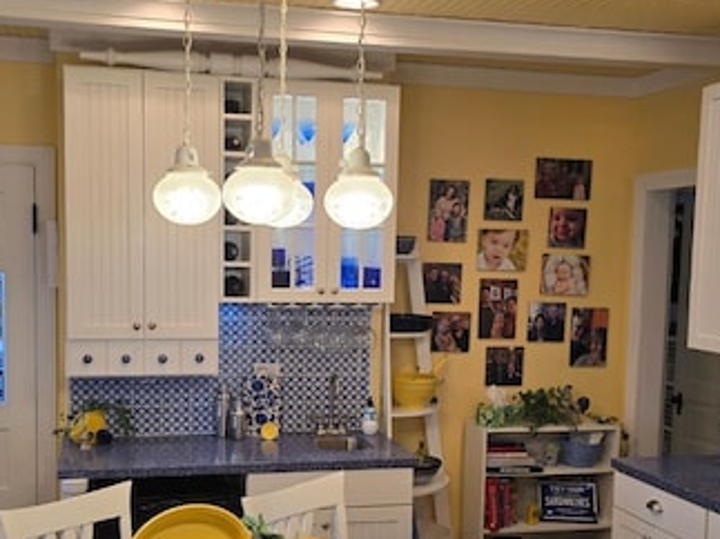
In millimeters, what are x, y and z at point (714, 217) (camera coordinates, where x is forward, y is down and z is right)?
(3692, -193, 1343)

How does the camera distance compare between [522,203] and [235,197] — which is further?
[522,203]

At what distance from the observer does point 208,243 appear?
406cm

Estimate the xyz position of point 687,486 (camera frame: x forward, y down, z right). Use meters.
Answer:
(3.40, 0.78, 1.17)

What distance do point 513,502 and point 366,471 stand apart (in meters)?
1.12

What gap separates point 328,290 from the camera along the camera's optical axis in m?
4.23

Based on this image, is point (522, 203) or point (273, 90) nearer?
point (273, 90)

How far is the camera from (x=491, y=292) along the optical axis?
4.81m

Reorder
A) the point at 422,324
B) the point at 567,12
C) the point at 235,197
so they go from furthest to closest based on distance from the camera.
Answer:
the point at 422,324
the point at 567,12
the point at 235,197

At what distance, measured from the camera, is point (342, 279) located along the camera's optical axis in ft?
14.0

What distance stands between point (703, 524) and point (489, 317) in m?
1.74

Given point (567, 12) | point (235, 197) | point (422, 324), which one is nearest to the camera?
point (235, 197)

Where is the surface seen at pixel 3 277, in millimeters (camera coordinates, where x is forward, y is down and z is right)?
(4244, 37, -1609)

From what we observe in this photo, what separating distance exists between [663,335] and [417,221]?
141 centimetres

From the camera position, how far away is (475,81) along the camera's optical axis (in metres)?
4.78

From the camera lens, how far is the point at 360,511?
12.8ft

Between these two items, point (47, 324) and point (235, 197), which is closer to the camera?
point (235, 197)

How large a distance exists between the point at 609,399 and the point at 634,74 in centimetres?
165

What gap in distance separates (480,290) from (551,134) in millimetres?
872

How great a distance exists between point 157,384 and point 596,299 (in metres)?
2.28

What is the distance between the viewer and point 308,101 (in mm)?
4215

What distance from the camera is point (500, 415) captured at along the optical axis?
4.60 meters

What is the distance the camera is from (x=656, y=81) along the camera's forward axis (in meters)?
4.81
